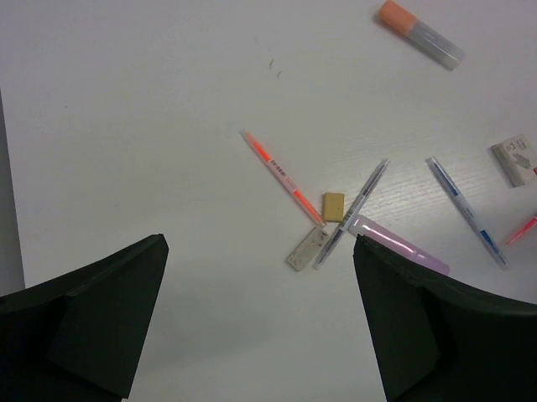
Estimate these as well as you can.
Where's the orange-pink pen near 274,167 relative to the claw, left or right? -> Hmm, right.
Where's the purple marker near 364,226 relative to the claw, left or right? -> Hmm, right.
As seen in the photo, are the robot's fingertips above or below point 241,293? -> In the photo, the robot's fingertips are above point 241,293.
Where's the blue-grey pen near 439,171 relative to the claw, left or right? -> Hmm, right.
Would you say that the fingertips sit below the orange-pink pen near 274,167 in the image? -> Yes.
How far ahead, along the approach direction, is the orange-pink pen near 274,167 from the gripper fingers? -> 20 cm more.
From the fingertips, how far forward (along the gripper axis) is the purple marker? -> About 14 cm along the axis.
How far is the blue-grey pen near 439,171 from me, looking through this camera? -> Estimated at 39 cm.
